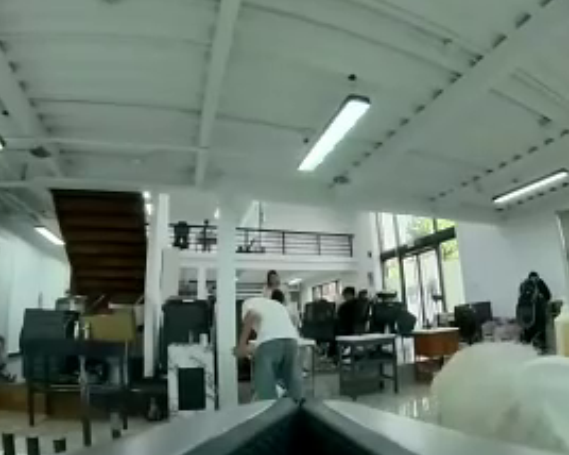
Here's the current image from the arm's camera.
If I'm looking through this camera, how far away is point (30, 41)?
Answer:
1.89 meters
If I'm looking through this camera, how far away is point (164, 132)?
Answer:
3.30 meters
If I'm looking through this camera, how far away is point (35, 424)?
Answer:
2.47 meters
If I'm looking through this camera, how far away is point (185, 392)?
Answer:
3.00 meters
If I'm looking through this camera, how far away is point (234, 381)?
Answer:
3.58 meters
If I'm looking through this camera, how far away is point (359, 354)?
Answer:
4.50 meters
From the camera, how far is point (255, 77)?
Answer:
2.55 meters
